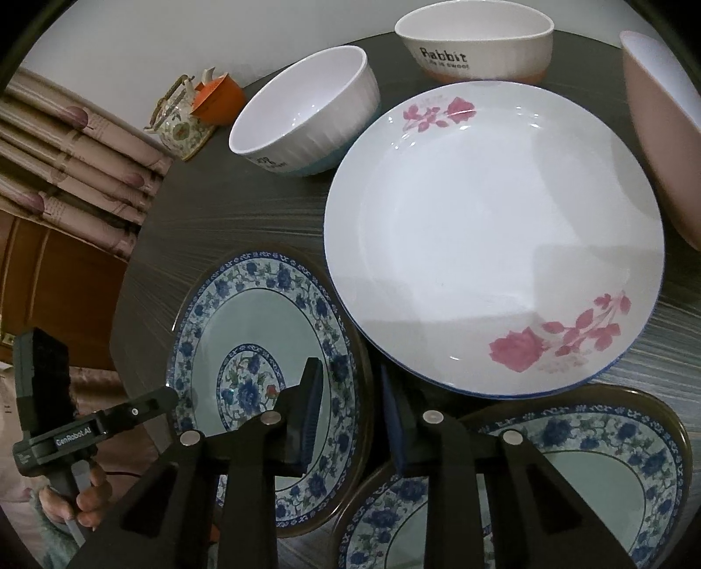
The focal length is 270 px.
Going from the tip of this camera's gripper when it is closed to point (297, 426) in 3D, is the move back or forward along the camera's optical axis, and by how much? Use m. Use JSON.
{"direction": "back", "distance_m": 0.052}

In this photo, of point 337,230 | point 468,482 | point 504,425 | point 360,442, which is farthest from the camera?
point 337,230

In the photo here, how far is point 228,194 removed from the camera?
25.6cm

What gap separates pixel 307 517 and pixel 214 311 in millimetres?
162

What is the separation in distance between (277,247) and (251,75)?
0.453 meters

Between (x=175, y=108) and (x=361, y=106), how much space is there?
40.2 centimetres

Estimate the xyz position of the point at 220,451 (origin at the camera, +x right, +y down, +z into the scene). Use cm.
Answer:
(-3.9, 4.8, 6.5)

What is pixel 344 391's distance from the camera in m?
0.122

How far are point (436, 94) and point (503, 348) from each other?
0.492 feet

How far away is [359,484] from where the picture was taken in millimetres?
98

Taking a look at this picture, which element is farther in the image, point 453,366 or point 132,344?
point 132,344

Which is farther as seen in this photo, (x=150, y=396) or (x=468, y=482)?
(x=150, y=396)

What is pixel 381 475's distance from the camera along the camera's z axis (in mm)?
94

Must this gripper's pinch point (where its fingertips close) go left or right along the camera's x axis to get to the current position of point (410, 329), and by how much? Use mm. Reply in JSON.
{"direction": "right", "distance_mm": 24}

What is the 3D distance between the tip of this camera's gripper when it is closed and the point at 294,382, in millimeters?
39

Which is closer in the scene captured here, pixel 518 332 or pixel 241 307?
pixel 518 332

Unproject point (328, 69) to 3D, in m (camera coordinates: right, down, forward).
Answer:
(-0.017, -0.176, 0.156)

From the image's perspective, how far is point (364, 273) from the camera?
125 millimetres

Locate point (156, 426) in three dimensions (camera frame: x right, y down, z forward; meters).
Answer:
(-0.233, 0.159, 0.232)

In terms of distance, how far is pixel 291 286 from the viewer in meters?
0.156

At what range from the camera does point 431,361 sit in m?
0.094

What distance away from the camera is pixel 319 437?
0.416 ft

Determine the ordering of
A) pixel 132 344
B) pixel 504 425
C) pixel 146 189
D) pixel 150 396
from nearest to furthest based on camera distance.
pixel 504 425, pixel 150 396, pixel 132 344, pixel 146 189

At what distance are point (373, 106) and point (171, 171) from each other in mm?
518

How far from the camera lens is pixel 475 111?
124mm

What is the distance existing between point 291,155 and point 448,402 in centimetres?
15.8

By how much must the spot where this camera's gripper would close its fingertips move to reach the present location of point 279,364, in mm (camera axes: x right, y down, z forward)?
(-43, 6, 25)
